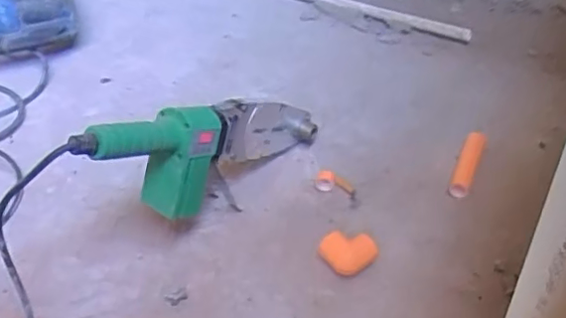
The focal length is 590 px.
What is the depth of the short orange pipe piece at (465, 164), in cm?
78.3
